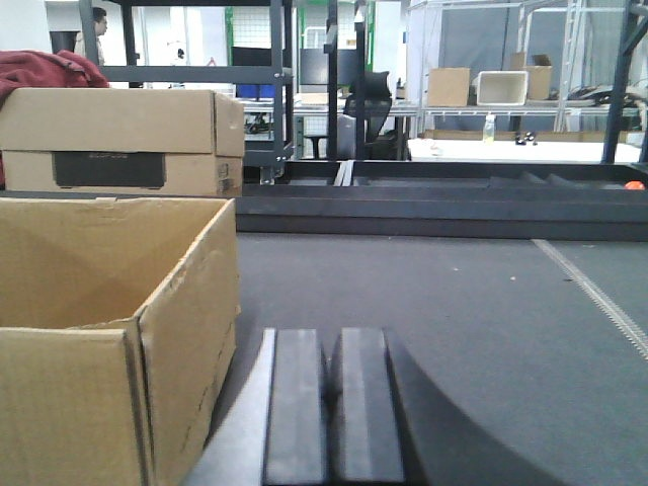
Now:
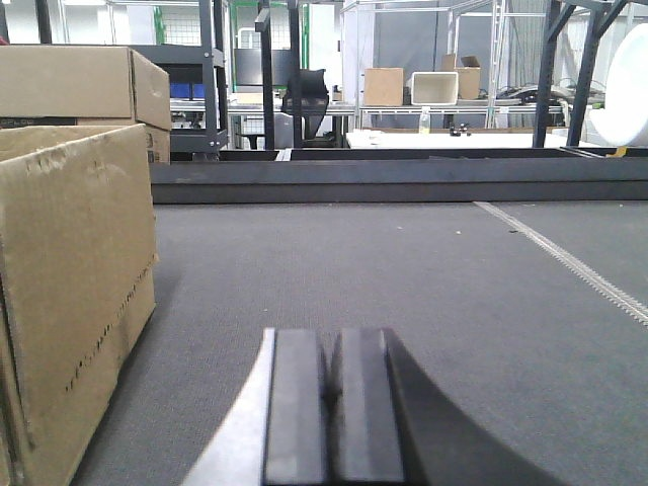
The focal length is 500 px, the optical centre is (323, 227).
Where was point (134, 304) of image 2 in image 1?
[222, 358]
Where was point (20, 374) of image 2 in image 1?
[157, 451]
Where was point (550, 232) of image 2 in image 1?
[605, 282]
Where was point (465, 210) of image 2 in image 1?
[522, 249]
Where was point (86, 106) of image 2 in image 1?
[173, 142]
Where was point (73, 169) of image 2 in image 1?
[189, 275]
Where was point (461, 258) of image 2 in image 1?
[513, 310]
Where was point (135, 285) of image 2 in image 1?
[223, 341]
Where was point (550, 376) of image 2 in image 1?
[585, 450]
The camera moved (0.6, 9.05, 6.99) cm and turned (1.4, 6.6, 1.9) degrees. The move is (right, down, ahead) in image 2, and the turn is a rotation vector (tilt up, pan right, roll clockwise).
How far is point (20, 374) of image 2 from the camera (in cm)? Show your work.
Match in image 1: (157, 451)
Lens distortion: small
Without the rotation = (157, 451) rotated by (-1.4, -6.6, -1.9) degrees = (96, 483)
Shift in y = 483 - 374 = 109 px
Pixels from centre = 483 - 227 = 256 px
Depth = (focal length × move down - pixels from centre × move ahead) / shift = (500 × 9.05 - 256 × 6.99) / 109 = (4525 - 1789.44) / 109 = 2735.56 / 109 = 25.1 cm
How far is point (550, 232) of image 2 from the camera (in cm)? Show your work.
Match in image 1: (605, 282)
Lens distortion: small
Without the rotation = (605, 282) rotated by (-1.4, -6.6, -1.9) degrees = (536, 283)
Shift in y = 283 - 232 = 51 px
Pixels from centre = 283 - 227 = 56 px
Depth = (focal length × move down - pixels from centre × move ahead) / shift = (500 × 9.05 - 56 × 6.99) / 51 = (4525 - 391.44) / 51 = 4133.56 / 51 = 81.1 cm
